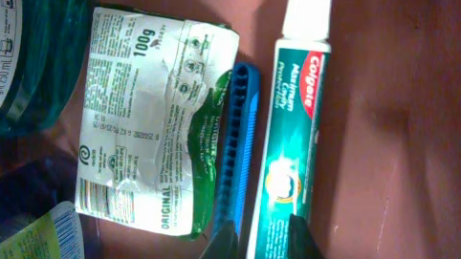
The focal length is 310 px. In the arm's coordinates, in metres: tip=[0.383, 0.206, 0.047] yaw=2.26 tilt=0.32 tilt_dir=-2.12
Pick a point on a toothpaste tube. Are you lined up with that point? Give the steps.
Toothpaste tube: pixel (284, 143)
Where the gripper would land: (258, 200)
Gap right in the picture ~ 0.009 m
Gap up in the picture ~ 0.024 m
Picture right, in the arm's axes = (cos(yaw), sin(yaw)) = (cos(2.26), sin(2.26)) = (-0.636, 0.772)
Picture up, in the arm's axes = (-sin(yaw), cos(yaw)) = (-0.772, -0.636)
Move = gap right * picture right + gap up * picture up = 0.009 * (-0.636, 0.772) + 0.024 * (-0.772, -0.636) = (-0.024, -0.008) m
Target = tip + move = (0.383, 0.206) + (-0.024, -0.008) = (0.359, 0.198) m
Distance to move = sqrt((-0.024)**2 + (-0.008)**2) = 0.025 m
Lined up (within 0.02 m)? 0.025 >= 0.02, so no
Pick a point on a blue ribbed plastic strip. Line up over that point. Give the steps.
Blue ribbed plastic strip: pixel (241, 134)
Where the gripper would land: (258, 200)
Gap right in the picture ~ -0.010 m
Gap up in the picture ~ 0.024 m
Picture right, in the arm's axes = (cos(yaw), sin(yaw)) = (cos(2.26), sin(2.26)) = (-0.636, 0.772)
Picture up, in the arm's axes = (-sin(yaw), cos(yaw)) = (-0.772, -0.636)
Move = gap right * picture right + gap up * picture up = -0.010 * (-0.636, 0.772) + 0.024 * (-0.772, -0.636) = (-0.012, -0.023) m
Target = tip + move = (0.383, 0.206) + (-0.012, -0.023) = (0.371, 0.183) m
Distance to move = sqrt((-0.012)**2 + (-0.023)**2) = 0.026 m
Lined up before moving (within 0.02 m)? 0.026 >= 0.02, so no
